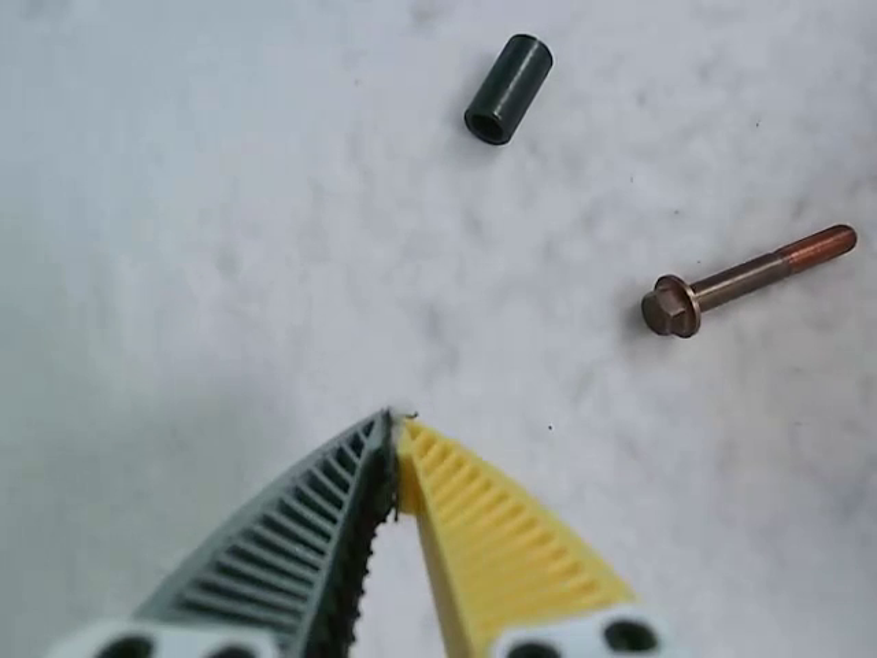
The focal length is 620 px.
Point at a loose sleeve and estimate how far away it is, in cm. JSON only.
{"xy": [507, 89], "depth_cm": 19.0}
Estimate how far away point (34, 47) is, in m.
0.205
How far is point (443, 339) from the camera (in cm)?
18.7
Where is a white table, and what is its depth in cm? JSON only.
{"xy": [206, 206], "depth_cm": 19.4}
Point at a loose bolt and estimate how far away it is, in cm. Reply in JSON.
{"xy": [746, 281], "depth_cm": 17.8}
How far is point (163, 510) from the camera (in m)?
0.176
